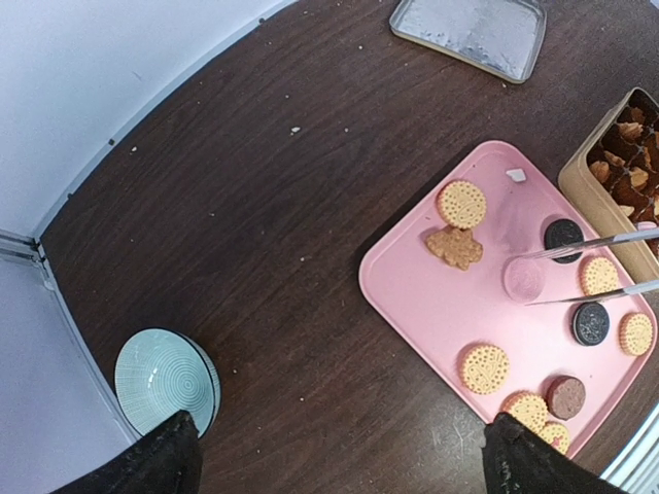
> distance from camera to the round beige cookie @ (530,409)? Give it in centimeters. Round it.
Roughly 28 centimeters from the viewpoint.
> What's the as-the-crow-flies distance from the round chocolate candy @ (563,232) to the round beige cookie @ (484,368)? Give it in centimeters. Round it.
The distance is about 16 centimeters.
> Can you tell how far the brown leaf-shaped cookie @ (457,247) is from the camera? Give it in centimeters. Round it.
It's about 31 centimeters away.
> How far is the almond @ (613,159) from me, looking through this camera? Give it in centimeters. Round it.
That's 28 centimeters.
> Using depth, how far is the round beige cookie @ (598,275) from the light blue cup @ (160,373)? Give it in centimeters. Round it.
Around 45 centimeters.
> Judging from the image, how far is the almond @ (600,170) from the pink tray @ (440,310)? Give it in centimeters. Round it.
~22 centimeters
